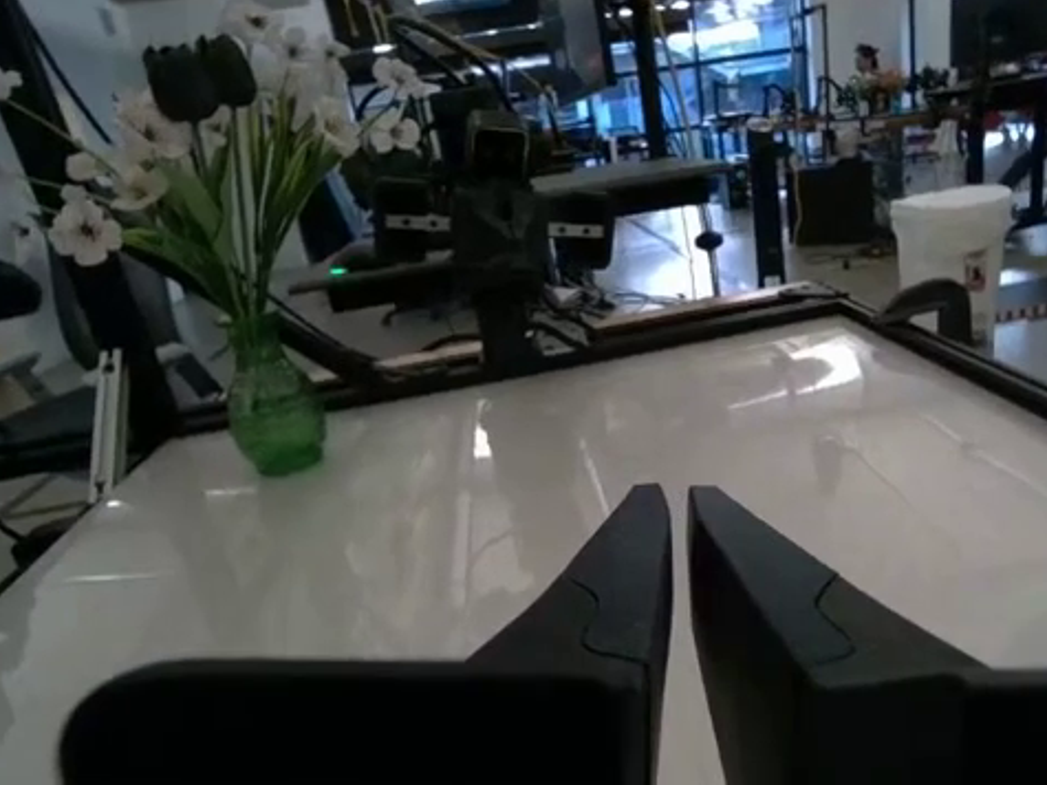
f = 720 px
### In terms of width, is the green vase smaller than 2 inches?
No

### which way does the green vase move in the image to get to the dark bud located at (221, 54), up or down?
up

